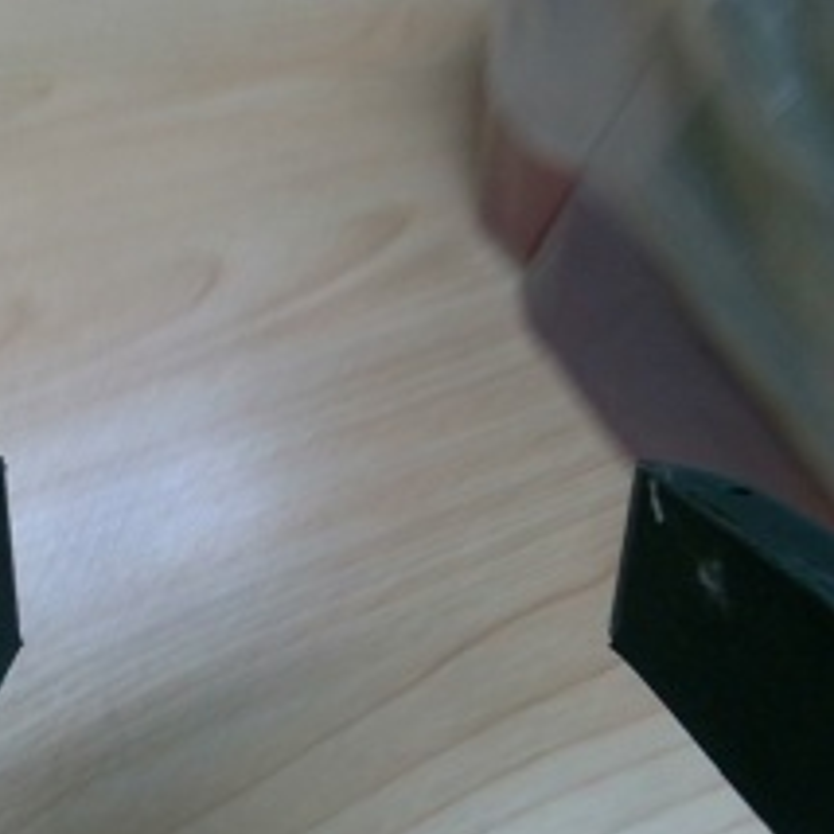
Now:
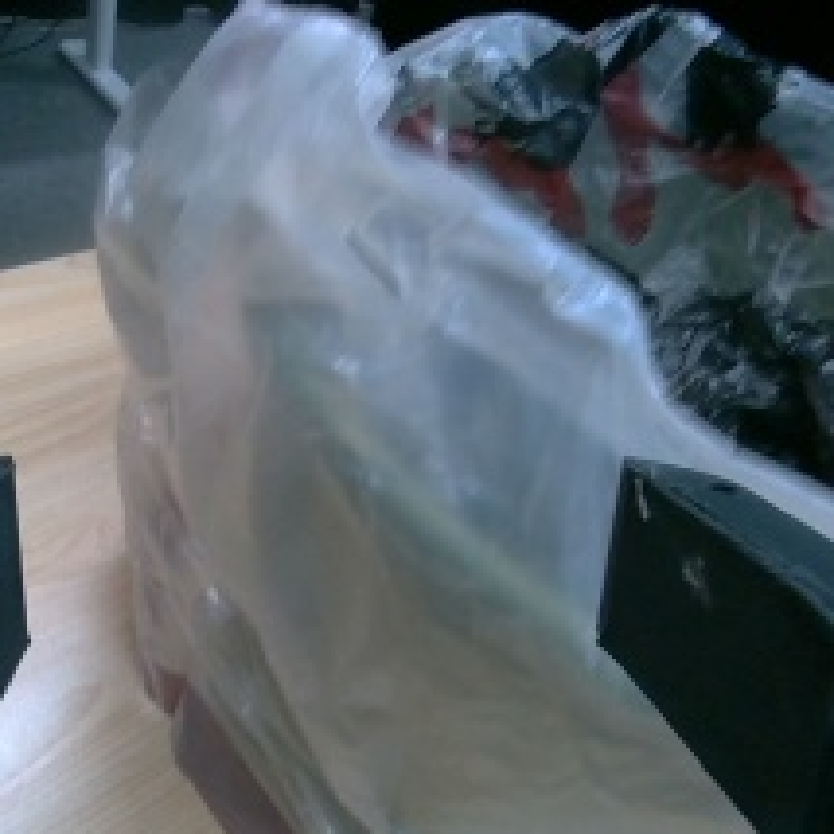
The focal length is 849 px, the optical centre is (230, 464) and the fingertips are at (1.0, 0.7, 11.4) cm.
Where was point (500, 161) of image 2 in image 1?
out of view
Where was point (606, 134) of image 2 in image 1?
out of view
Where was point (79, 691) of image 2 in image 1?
[371, 219]
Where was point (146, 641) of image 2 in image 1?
[517, 113]
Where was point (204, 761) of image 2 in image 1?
[582, 323]
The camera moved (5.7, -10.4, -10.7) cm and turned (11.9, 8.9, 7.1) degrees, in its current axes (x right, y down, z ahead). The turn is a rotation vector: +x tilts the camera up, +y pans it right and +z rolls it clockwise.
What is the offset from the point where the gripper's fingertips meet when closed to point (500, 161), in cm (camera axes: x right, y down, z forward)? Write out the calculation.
In image 1: out of view, so can't triangulate
Depth ≈ 23.7 cm
Right of the camera = (x − centre x) × depth / focal length = (500 − 230) × 23.7 / 849 = 7.5 cm
Down from the camera = (y − centre y) × depth / focal length = (161 − 464) × 23.7 / 849 = -8.5 cm
From the fingertips = (right, down, depth) − fingertips = (7.5, -8.5, 23.7) − (1.0, 0.7, 11.4) = (6.5, -9.2, 12.3) cm
Between the fingers? no
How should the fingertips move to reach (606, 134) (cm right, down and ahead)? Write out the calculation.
In image 1: out of view, so can't triangulate
Depth ≈ 23.8 cm
Right of the camera ≈ 10.6 cm
Down from the camera ≈ -9.4 cm
From the fingertips = (right, down, depth) − fingertips = (10.6, -9.4, 23.8) − (1.0, 0.7, 11.4) = (9.6, -10.1, 12.4) cm
Between the fingers? no
